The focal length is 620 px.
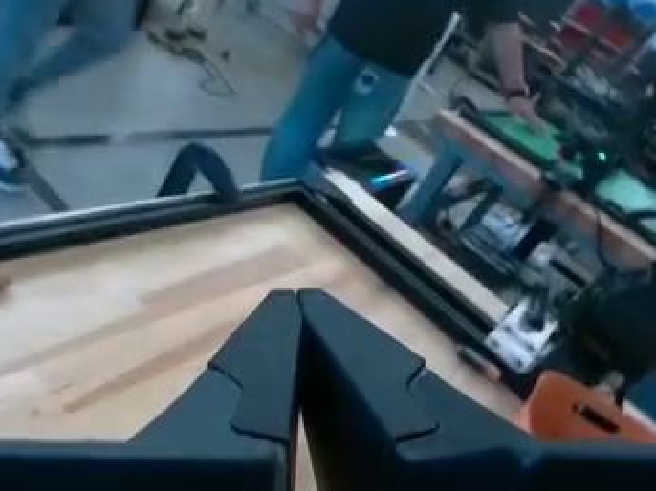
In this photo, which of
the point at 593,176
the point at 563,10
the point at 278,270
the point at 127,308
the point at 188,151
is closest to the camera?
the point at 127,308

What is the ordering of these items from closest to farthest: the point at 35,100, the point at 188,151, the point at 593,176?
the point at 188,151
the point at 593,176
the point at 35,100

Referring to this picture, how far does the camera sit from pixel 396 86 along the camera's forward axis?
72.49 inches

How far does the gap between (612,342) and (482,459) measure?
64.4 centimetres

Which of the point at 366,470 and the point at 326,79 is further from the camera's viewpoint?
the point at 326,79

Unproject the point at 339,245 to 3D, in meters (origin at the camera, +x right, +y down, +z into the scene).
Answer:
(0.011, -0.001, 0.765)

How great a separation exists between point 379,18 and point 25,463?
1818mm

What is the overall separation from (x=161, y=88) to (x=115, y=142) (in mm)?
790

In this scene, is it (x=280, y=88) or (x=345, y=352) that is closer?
(x=345, y=352)

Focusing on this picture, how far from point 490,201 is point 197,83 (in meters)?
1.742

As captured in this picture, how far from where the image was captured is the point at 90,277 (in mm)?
489

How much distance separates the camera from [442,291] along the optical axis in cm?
76.5

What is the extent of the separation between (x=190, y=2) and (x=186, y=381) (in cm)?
429.3

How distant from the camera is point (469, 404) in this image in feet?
0.227

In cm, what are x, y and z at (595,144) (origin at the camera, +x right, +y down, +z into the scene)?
(73.4, -28.5, 180.9)

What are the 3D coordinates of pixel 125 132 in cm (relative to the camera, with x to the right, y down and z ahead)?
(-89.2, -49.5, 261.1)

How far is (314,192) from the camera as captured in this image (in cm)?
81.2

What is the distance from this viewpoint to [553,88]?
2.518m

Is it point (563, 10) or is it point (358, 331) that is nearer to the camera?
point (358, 331)

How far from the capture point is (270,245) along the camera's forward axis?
680mm

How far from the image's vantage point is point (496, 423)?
0.066m

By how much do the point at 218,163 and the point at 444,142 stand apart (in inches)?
46.24

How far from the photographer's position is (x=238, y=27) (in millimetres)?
4848
